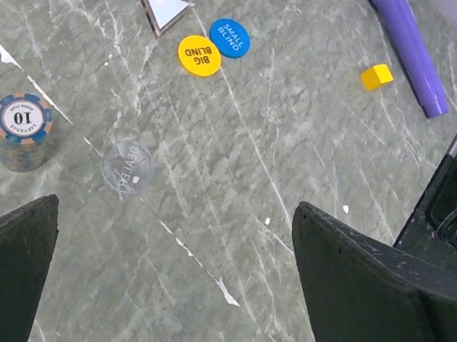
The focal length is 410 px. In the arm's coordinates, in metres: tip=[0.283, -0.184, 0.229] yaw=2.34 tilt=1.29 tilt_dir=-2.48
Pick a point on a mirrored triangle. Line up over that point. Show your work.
Mirrored triangle: pixel (165, 7)
Spot straight below the gripper: (91, 271)
Offset right in the picture ≈ 0.050 m
Offset up in the picture ≈ 0.282 m
Picture right, in the arm's axes = (cos(yaw), sin(yaw)) = (cos(2.34), sin(2.34)) = (-0.696, 0.718)
Picture up, in the arm's axes = (-sin(yaw), cos(yaw)) = (-0.718, -0.696)
Move = offset right × picture right + offset up × picture up = 0.050 × (-0.696, 0.718) + 0.282 × (-0.718, -0.696) = (-0.237, -0.160) m
Target = tip + move = (0.283, -0.184) + (-0.237, -0.160) = (0.046, -0.344) m
Distance to move = √((-0.237)² + (-0.160)²) = 0.286 m
Lined up to begin with (within 0.02 m)? 0.286 ≥ 0.02, so no
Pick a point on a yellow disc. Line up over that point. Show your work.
Yellow disc: pixel (198, 53)
Spot straight below the gripper: (91, 271)
Offset right in the picture ≈ 0.091 m
Offset up in the picture ≈ 0.233 m
Picture right, in the arm's axes = (cos(yaw), sin(yaw)) = (cos(2.34), sin(2.34)) = (-0.696, 0.718)
Picture up, in the arm's axes = (-sin(yaw), cos(yaw)) = (-0.718, -0.696)
Move = offset right × picture right + offset up × picture up = 0.091 × (-0.696, 0.718) + 0.233 × (-0.718, -0.696) = (-0.231, -0.097) m
Target = tip + move = (0.283, -0.184) + (-0.231, -0.097) = (0.052, -0.281) m
Distance to move = √((-0.231)² + (-0.097)²) = 0.251 m
Lined up to begin with (within 0.02 m)? 0.251 ≥ 0.02, so no
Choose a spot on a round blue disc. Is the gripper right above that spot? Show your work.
Round blue disc: pixel (228, 33)
Spot straight below the gripper: (91, 271)
Offset right in the picture ≈ 0.128 m
Offset up in the picture ≈ 0.272 m
Picture right, in the arm's axes = (cos(yaw), sin(yaw)) = (cos(2.34), sin(2.34)) = (-0.696, 0.718)
Picture up, in the arm's axes = (-sin(yaw), cos(yaw)) = (-0.718, -0.696)
Move = offset right × picture right + offset up × picture up = 0.128 × (-0.696, 0.718) + 0.272 × (-0.718, -0.696) = (-0.284, -0.097) m
Target = tip + move = (0.283, -0.184) + (-0.284, -0.097) = (-0.001, -0.281) m
Distance to move = √((-0.284)² + (-0.097)²) = 0.300 m
Lined up (within 0.02 m)? 0.300 ≥ 0.02, so no
